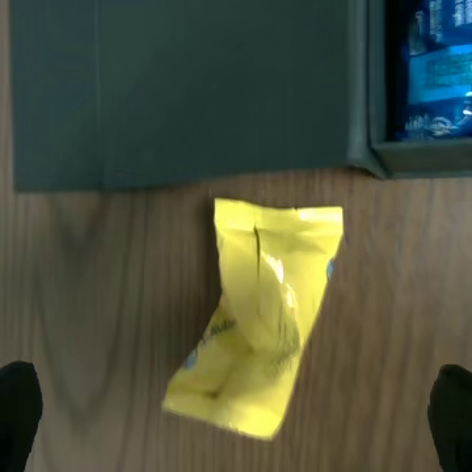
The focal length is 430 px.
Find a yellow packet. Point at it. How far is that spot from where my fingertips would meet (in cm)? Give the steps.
Where the fingertips would meet: at (226, 387), depth ≈ 9.5 cm
Yellow packet: at (230, 388), depth ≈ 20.7 cm
Forward = object depth - fingertip depth = 20.7 - 9.5 = 11.2 cm
Right of the fingertips ≈ 0.0 cm
Down from the fingertips ≈ 4.0 cm
Distance = √(forward² + right² + down²) = √(11.2² + 0.0² + 4.0²) = 11.9 cm
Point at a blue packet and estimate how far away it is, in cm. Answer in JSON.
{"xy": [466, 53], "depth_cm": 14.3}
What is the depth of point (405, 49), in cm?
15.8
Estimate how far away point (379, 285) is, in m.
0.208
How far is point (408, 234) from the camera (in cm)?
20.2
